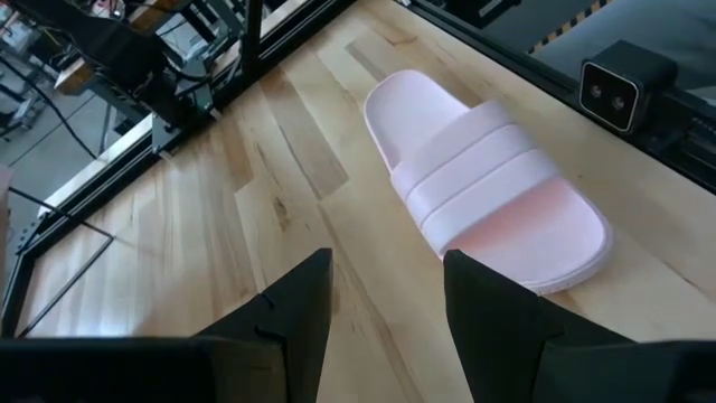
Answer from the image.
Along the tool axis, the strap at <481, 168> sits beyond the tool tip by 14 cm.
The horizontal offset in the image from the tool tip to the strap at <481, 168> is 7 cm right.
